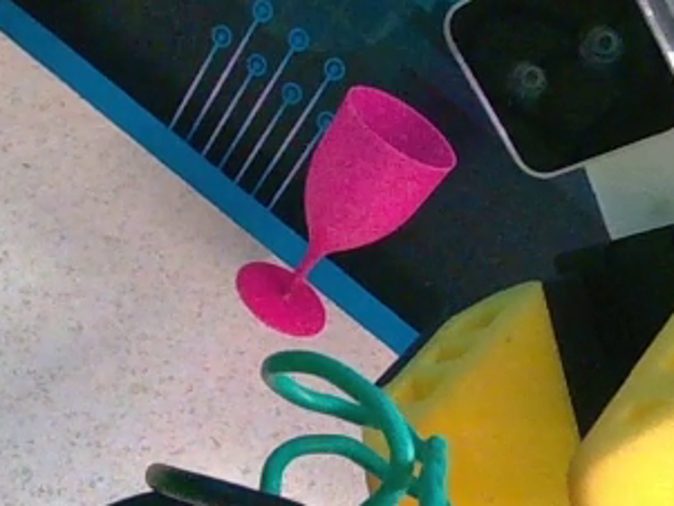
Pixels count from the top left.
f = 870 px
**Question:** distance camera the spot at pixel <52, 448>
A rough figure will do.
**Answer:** 454mm.

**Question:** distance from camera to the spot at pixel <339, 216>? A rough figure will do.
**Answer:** 587mm.

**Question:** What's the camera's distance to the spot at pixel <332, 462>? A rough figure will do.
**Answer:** 555mm.

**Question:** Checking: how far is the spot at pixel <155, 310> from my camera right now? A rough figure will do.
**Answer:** 576mm.

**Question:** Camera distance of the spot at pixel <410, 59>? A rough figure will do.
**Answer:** 669mm.

